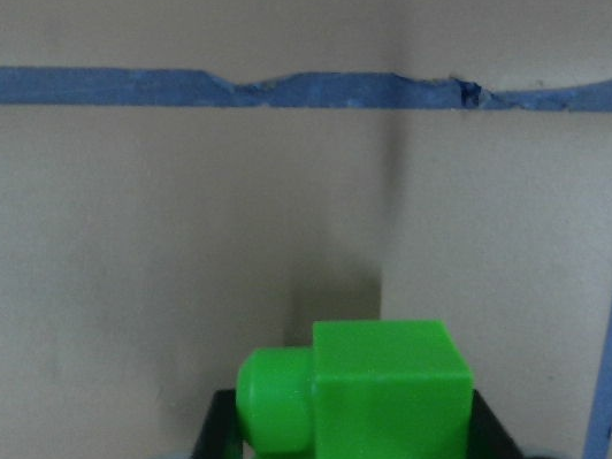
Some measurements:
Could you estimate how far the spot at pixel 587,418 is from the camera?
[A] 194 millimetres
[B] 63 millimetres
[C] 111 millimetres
A
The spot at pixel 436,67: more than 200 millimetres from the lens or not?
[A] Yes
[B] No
B
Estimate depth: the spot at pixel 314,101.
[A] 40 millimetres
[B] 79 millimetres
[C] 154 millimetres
C
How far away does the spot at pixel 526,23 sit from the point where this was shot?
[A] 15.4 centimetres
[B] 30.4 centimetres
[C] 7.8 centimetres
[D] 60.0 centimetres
A
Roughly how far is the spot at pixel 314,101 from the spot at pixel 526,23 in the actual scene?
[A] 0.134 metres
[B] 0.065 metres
B
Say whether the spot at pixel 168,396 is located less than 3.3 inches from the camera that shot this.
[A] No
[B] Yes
A
